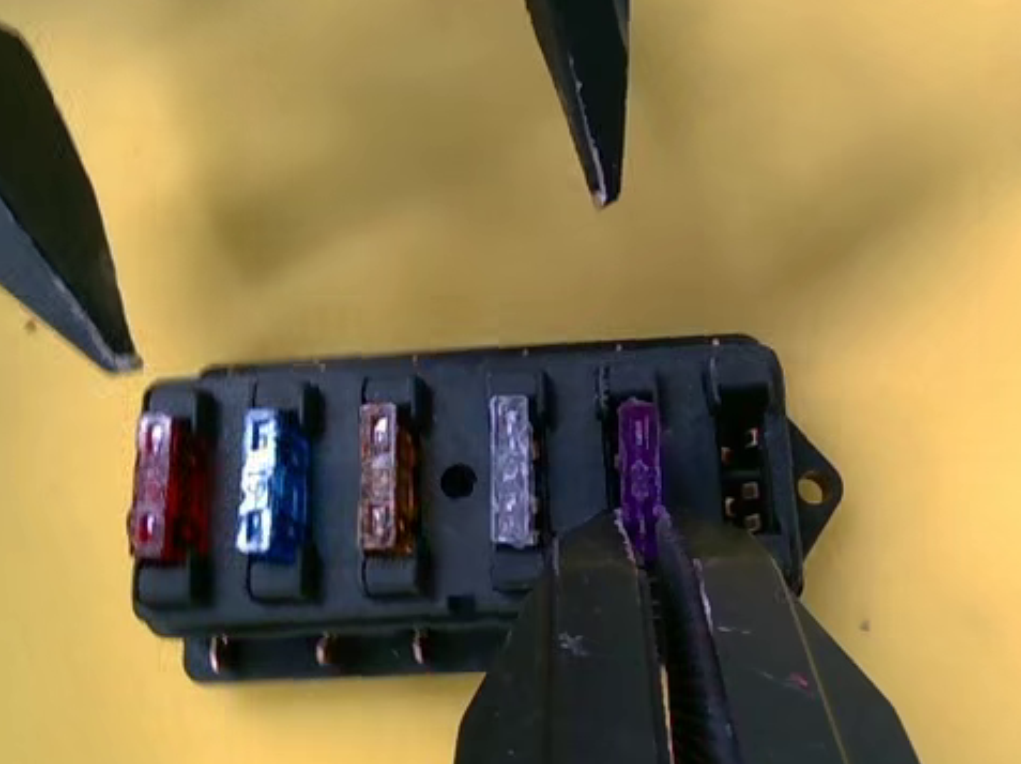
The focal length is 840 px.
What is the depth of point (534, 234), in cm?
15.3
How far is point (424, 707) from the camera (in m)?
0.136
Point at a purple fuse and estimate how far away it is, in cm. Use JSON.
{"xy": [641, 429], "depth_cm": 11.4}
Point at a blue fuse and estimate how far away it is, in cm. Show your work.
Location: (275, 478)
Edges: (269, 558), (279, 411)
Span in the image = sqrt((279 - 269)^2 + (558 - 411)^2) = 147 px
Real span: about 2.1 cm
Distance from the camera = focal length * real span / span in the image = 840 * 2.1 / 147 = 12.0 cm
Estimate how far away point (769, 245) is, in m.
0.150
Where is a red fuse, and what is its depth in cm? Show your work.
Location: (165, 525)
Edges: (166, 414), (166, 561)
Span in the image = 561 - 414 = 147 px
Real span: about 2.1 cm
Distance from the camera = focal length * real span / span in the image = 840 * 2.1 / 147 = 12.0 cm
